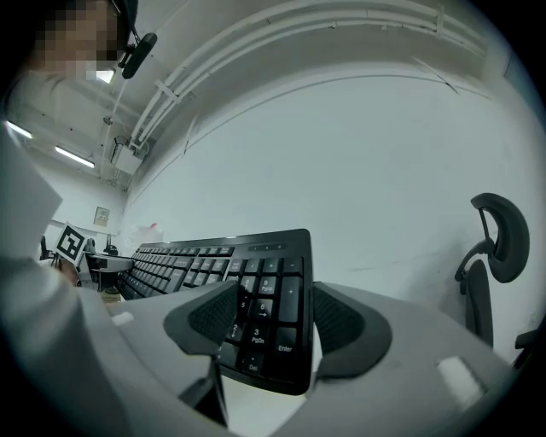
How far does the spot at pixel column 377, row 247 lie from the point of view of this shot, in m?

0.351 m.

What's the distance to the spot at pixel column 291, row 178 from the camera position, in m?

0.540 m.

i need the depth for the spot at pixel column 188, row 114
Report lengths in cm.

164.6 cm.

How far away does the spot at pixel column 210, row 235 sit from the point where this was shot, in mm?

650 mm.

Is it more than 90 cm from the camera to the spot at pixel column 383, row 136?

Nope.

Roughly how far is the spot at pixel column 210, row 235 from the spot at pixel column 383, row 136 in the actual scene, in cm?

97.8 cm.

